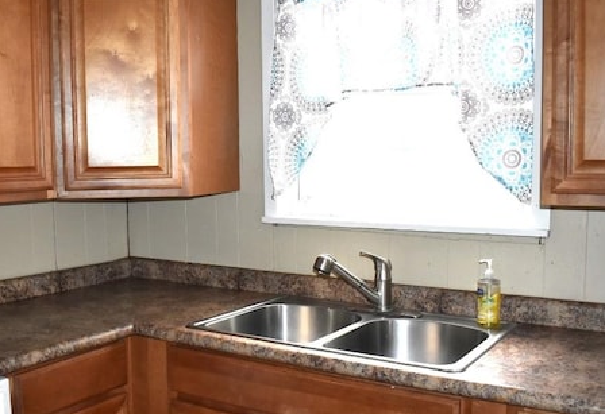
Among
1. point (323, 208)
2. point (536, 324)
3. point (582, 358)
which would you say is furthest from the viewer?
point (323, 208)

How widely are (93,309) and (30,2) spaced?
1.00m

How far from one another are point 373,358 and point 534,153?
772mm

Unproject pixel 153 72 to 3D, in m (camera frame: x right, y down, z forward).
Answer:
(-0.49, -0.44, 2.37)

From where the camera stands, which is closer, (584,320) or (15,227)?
(584,320)

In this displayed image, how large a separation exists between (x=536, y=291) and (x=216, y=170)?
1130 mm

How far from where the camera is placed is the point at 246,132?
2.68 metres

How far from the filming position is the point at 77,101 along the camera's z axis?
2296mm

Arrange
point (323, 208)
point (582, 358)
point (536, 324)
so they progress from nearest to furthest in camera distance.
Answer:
point (582, 358) → point (536, 324) → point (323, 208)

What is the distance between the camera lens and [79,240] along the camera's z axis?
2.77 m

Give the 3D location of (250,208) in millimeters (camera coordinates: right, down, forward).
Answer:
(-194, 5, 2693)

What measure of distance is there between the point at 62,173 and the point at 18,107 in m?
0.26

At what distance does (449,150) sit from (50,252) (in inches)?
58.1

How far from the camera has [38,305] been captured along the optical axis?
243 centimetres

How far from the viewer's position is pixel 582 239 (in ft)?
6.96

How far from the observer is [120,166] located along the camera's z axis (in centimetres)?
238

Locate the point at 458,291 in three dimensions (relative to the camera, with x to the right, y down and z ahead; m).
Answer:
(0.49, 0.27, 2.30)

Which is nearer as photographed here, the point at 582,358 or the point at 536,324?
the point at 582,358

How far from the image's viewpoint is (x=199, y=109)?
2464 mm

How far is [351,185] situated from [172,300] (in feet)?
2.44

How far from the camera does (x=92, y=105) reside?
91.2 inches

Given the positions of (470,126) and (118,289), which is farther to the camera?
(118,289)

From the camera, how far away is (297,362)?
1.90 metres
